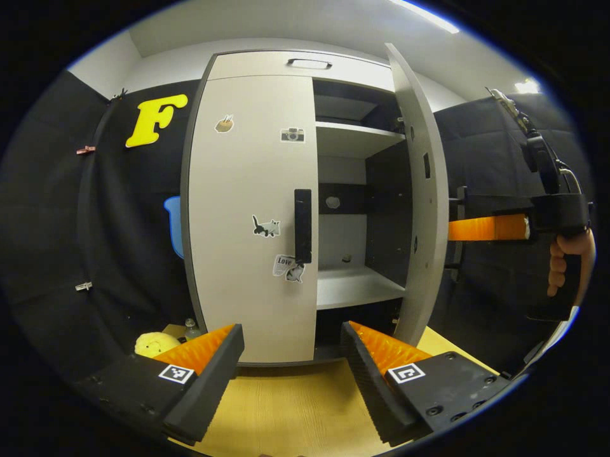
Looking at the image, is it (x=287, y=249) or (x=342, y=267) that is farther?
(x=342, y=267)

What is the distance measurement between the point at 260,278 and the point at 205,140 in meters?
0.337

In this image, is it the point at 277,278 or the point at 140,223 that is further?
the point at 140,223

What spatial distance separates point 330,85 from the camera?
0.405m

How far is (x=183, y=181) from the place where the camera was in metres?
0.338

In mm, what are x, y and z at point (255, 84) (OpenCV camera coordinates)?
(-105, -374, 343)

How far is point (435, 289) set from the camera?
0.347 metres

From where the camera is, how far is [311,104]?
36.8 cm

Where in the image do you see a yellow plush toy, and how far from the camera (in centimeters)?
(156, 344), 44.1 centimeters

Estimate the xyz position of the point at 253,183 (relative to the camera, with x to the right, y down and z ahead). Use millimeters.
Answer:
(-96, -97, 364)

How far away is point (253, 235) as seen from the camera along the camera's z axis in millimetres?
374

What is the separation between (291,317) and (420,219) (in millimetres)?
376

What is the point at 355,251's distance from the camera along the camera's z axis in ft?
2.454

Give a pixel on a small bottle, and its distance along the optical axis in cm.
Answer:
(191, 327), 48.1 cm

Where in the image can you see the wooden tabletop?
(280, 412)

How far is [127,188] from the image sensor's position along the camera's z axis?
1.950ft

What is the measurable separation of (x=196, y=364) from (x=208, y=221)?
1.065ft

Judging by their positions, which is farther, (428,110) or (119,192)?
(119,192)

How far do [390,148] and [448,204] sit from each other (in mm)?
282

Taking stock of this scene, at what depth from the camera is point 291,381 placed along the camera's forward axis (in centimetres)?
46.5
